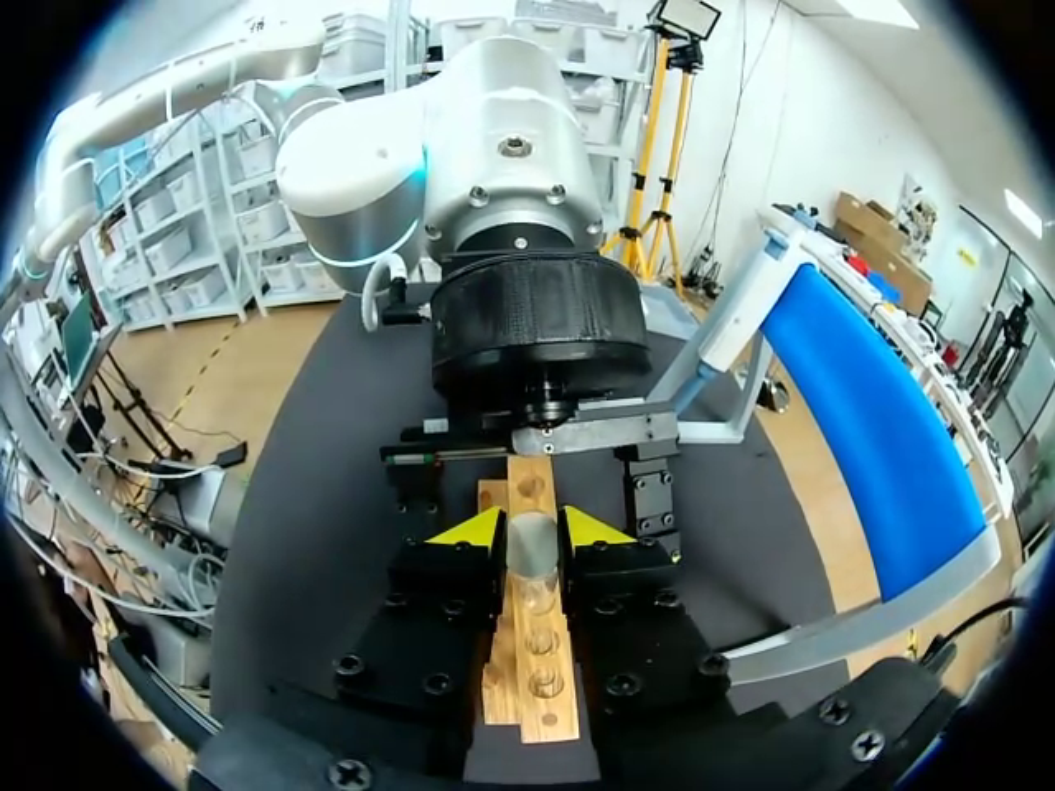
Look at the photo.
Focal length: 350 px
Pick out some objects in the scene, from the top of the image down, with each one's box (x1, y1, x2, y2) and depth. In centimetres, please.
- white storage bin: [572, 97, 620, 145]; 121.6 cm
- white storage bin: [237, 201, 288, 246]; 140.7 cm
- white metal shelf: [244, 229, 307, 254]; 153.6 cm
- white storage bin: [262, 259, 303, 292]; 173.9 cm
- white storage bin: [295, 260, 336, 292]; 169.9 cm
- white metal shelf: [260, 288, 345, 307]; 182.5 cm

